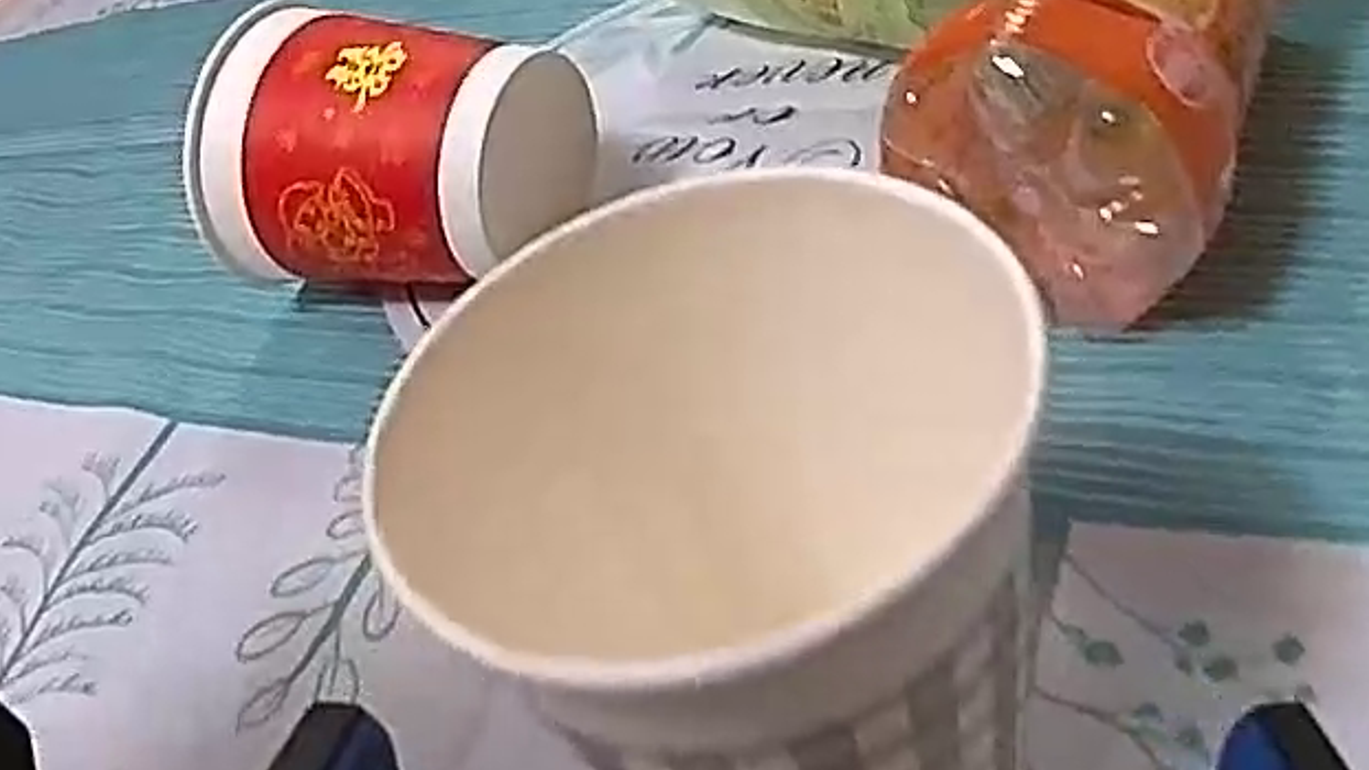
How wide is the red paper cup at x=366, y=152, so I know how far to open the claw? 58 mm
